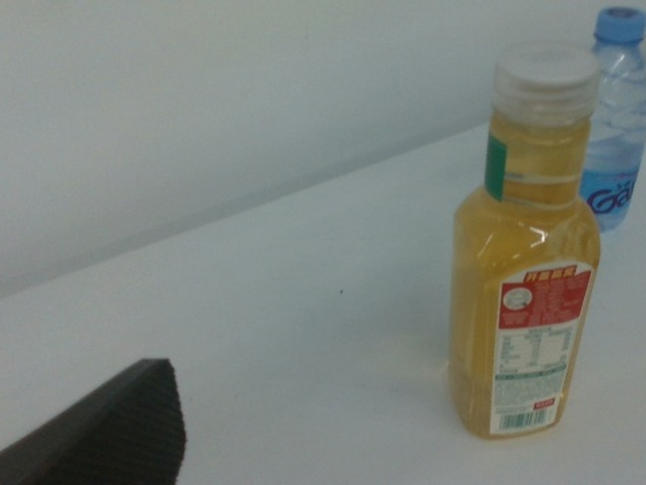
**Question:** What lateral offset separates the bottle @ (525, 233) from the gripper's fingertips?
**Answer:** Right by 5.2 cm

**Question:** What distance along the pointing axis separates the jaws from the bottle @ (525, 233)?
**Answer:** 14.2 cm

